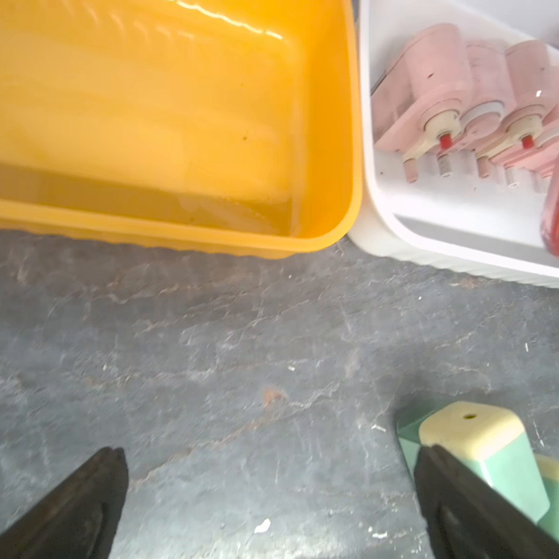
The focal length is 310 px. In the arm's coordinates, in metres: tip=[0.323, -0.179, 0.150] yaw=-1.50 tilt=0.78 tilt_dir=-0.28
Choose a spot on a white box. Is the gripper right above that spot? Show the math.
White box: pixel (454, 251)
Going straight down, the gripper lands at: (205, 405)
Gap right in the picture ≈ 0.171 m
Gap up in the picture ≈ 0.104 m
Picture right, in the arm's axes = (cos(yaw), sin(yaw)) = (cos(-1.50), sin(-1.50)) = (0.071, -0.997)
Picture up, in the arm's axes = (-sin(yaw), cos(yaw)) = (0.997, 0.071)
Move = gap right × picture right + gap up × picture up = 0.171 × (0.071, -0.997) + 0.104 × (0.997, 0.071) = (0.116, -0.163) m
New position = tip + move = (0.323, -0.179) + (0.116, -0.163) = (0.439, -0.342) m
Length of the move = √(0.116² + (-0.163)²) = 0.200 m
Lined up (within 0.02 m)? 0.200 ≥ 0.02, so no
